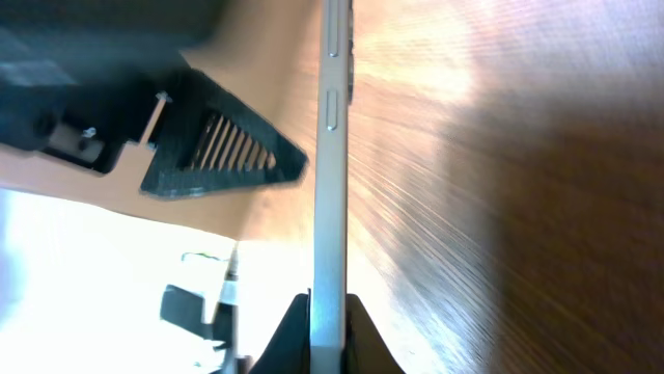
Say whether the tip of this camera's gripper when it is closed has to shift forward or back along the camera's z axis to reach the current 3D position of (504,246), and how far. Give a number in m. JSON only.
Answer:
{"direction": "forward", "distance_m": 0.019}

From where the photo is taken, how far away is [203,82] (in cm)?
16.5

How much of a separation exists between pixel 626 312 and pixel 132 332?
11.113ft

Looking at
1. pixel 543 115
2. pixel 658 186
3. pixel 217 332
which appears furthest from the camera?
pixel 217 332

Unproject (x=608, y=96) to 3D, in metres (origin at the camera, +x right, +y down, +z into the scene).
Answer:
(0.079, -0.025, 0.094)

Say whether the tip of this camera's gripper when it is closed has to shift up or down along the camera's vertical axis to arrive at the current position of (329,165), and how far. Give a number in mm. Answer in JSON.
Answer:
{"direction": "up", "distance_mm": 40}

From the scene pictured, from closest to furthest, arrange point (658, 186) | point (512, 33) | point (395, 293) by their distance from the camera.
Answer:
point (658, 186), point (512, 33), point (395, 293)

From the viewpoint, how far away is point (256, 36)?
63.5cm

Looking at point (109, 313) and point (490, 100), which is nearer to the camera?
point (490, 100)

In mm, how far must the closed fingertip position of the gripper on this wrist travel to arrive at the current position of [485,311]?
58

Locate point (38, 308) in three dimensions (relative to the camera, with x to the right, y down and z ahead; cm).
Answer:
(-221.9, 93.2, 255.0)

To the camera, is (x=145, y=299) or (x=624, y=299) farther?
(x=145, y=299)

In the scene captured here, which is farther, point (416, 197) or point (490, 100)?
point (416, 197)

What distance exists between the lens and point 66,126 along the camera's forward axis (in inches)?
5.17

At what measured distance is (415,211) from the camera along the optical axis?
0.167m

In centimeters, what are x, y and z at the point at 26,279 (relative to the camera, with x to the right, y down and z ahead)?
(-225.2, 69.8, 248.2)

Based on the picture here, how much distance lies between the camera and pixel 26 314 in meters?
2.544

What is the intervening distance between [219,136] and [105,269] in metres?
3.004

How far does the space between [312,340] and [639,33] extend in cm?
11.6

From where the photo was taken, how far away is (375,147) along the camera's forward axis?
228 millimetres

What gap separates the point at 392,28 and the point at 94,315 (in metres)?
3.278

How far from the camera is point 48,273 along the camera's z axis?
98.28 inches

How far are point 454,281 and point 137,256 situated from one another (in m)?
2.923

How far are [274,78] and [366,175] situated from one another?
0.503 metres

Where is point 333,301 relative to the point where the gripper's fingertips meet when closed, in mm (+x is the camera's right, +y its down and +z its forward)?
(1, -11, -25)

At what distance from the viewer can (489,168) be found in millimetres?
129

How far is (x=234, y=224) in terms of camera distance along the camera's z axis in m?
0.787
